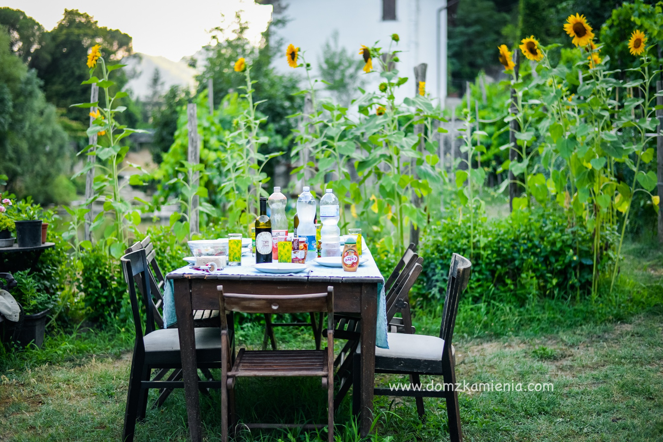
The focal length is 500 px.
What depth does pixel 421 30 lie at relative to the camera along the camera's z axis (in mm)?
15594

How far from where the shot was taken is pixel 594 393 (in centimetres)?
290

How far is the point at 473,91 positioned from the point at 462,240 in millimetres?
9831

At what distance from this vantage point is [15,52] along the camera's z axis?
6.73 metres

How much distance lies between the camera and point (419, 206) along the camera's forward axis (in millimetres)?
5137

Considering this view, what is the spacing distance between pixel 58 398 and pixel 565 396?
2.93 meters

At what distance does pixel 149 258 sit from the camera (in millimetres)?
2836

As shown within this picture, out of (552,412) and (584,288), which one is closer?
(552,412)

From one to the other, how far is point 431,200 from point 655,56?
3495 mm

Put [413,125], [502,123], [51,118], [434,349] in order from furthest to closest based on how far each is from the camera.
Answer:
[502,123]
[51,118]
[413,125]
[434,349]

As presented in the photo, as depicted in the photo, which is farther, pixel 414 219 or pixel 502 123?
pixel 502 123

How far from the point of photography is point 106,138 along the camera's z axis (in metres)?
9.40

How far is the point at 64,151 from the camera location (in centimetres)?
805

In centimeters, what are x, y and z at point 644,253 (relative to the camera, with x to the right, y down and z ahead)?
(348, 37, 562)

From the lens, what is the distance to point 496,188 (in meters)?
7.34

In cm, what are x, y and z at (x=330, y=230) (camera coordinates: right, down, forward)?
(0, 5, 270)

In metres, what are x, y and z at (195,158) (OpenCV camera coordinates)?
(-1.27, -0.58, 4.70)

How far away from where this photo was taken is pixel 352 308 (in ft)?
7.27

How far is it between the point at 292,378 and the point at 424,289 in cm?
174

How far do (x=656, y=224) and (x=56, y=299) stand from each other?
642 centimetres

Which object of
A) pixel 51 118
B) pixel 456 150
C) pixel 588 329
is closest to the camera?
pixel 588 329

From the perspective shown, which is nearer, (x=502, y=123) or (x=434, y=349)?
(x=434, y=349)

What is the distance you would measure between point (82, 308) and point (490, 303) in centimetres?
333
